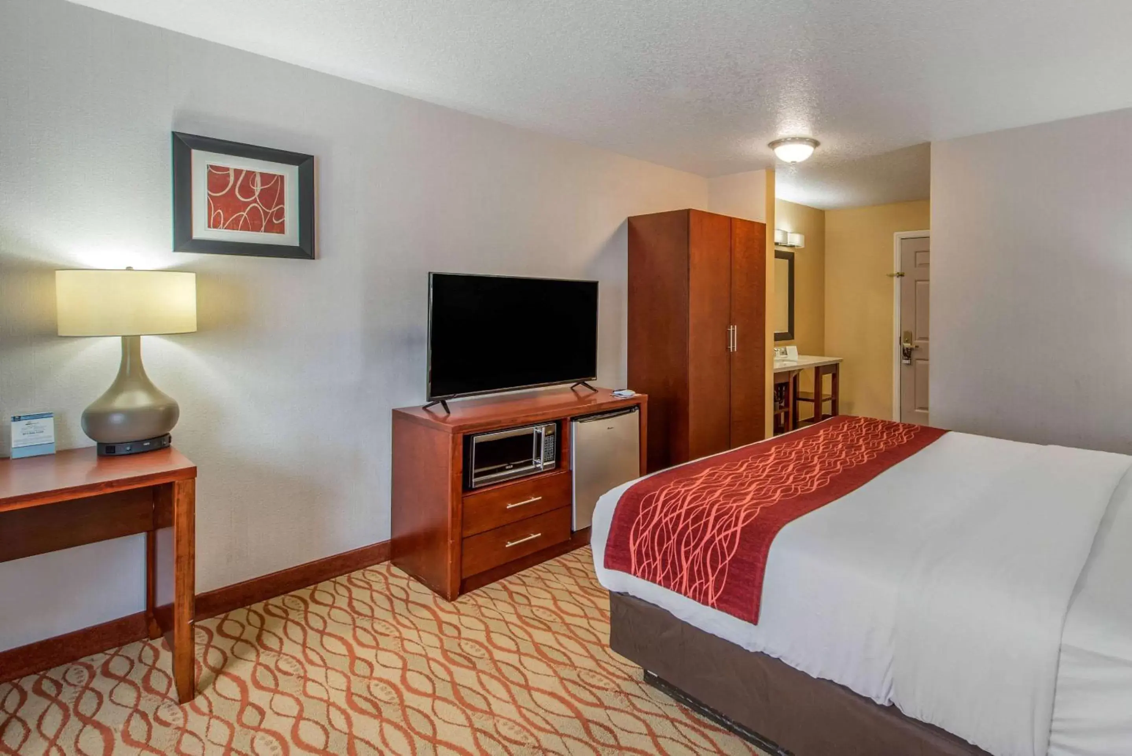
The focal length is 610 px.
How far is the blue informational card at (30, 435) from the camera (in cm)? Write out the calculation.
Edges: (33, 413), (33, 456)
Physical size: about 15.4 cm
Apparent size = 456 - 413 = 43 px
Distance = focal length * physical size / apparent size = 610 * 15.4 / 43 = 218.5 cm
